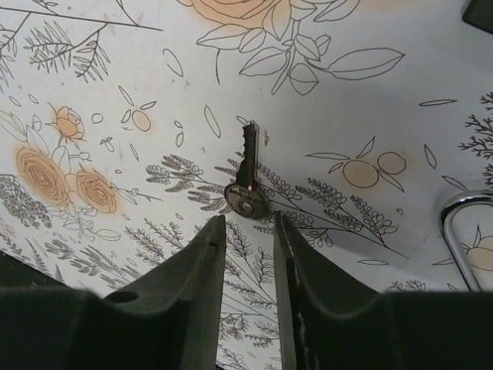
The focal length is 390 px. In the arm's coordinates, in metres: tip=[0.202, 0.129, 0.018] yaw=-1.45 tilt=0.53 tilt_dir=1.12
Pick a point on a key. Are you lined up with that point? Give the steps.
Key: at (245, 198)
Where the gripper would land: (258, 212)
Offset right in the image: about -0.005 m
Offset up in the image: about 0.005 m
Image right, in the arm's axes = (cos(yaw), sin(yaw)) = (cos(-1.45), sin(-1.45)) = (0.121, -0.993)
Image up, in the arm's axes = (-sin(yaw), cos(yaw)) = (0.993, 0.121)
Move = offset right * image right + offset up * image up = -0.005 * (0.121, -0.993) + 0.005 * (0.993, 0.121) = (0.004, 0.006) m
Target = tip + move = (0.202, 0.129) + (0.004, 0.006) = (0.206, 0.135) m
Distance to move = sqrt(0.004^2 + 0.006^2) = 0.007 m
Lined up (within 0.02 m)? 0.007 < 0.02, so yes
